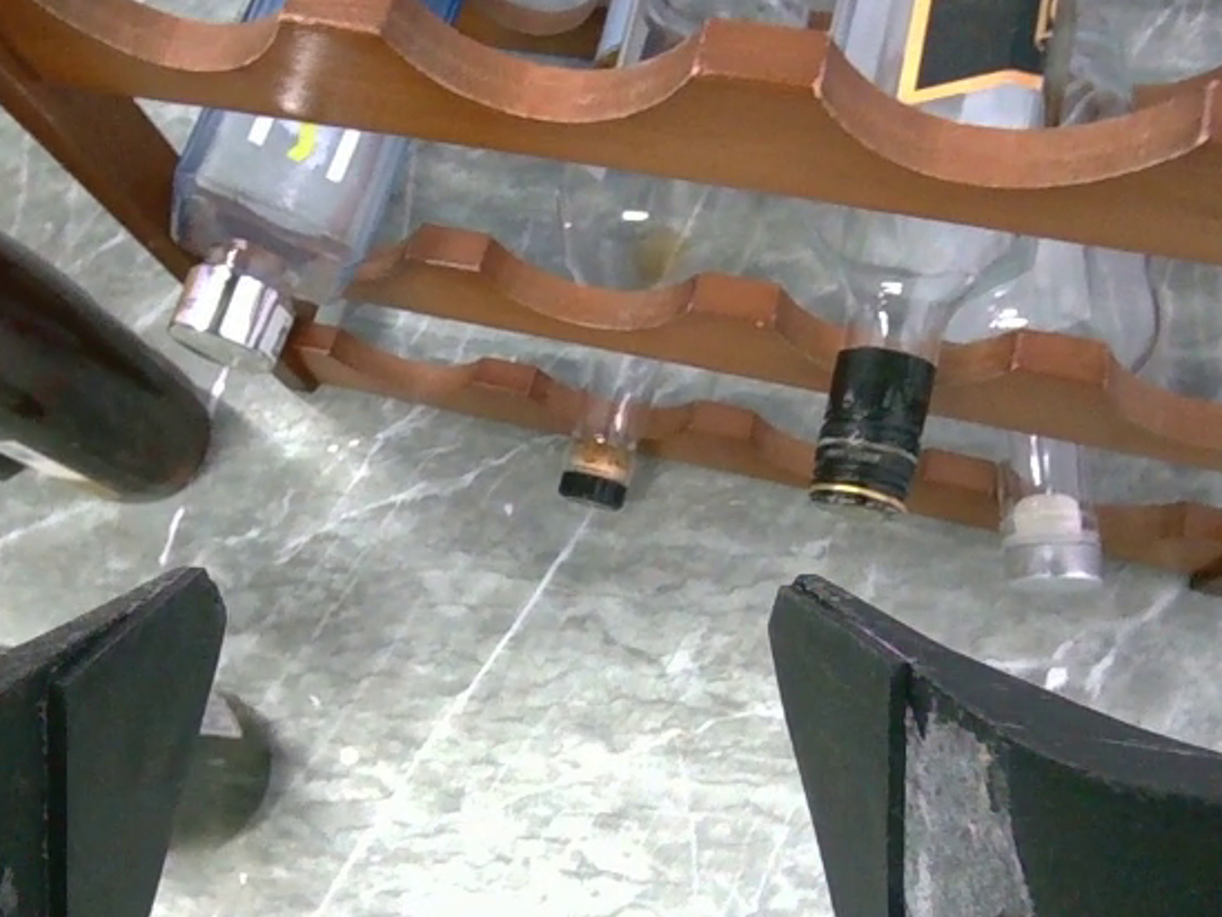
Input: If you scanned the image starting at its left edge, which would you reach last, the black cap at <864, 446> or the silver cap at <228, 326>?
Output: The black cap
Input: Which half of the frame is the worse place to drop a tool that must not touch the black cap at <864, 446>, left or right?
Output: Right
